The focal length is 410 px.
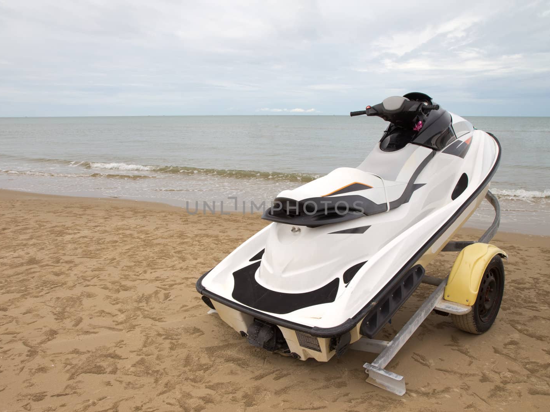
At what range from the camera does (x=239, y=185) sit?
43.0 ft

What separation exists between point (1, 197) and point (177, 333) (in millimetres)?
9138

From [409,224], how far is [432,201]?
400 mm

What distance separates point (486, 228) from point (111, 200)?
8235mm

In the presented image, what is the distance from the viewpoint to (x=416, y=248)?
295cm

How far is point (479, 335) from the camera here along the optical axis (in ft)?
11.1

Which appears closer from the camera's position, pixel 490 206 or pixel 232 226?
pixel 232 226

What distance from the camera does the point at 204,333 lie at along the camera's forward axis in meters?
3.53

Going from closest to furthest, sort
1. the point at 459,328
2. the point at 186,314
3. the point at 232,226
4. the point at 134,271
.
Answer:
the point at 459,328 → the point at 186,314 → the point at 134,271 → the point at 232,226

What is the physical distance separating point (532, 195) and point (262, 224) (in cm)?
733

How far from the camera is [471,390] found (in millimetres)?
2680

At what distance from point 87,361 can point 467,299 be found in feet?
9.52

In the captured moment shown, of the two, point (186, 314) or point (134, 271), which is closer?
point (186, 314)

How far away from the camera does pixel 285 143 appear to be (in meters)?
30.2

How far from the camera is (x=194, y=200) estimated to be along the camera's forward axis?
10344mm

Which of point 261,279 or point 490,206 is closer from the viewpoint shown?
point 261,279

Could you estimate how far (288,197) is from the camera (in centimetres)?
292

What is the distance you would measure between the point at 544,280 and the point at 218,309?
12.3 feet

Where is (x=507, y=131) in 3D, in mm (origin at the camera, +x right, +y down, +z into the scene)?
(24487, -7826, 43243)

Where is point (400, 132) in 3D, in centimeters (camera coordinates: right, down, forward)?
(111, -65, 362)

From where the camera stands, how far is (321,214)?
2880mm

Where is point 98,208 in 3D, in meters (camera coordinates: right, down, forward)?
(-3.81, 0.05, 8.83)

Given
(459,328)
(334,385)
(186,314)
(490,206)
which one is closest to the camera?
(334,385)
